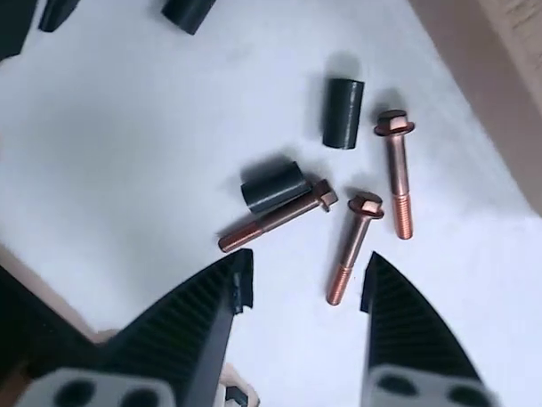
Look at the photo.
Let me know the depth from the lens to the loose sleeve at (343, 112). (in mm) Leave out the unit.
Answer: 192
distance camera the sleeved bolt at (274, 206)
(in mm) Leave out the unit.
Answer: 218
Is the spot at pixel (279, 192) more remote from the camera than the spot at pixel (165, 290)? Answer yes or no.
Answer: No.
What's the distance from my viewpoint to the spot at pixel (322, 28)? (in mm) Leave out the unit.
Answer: 193
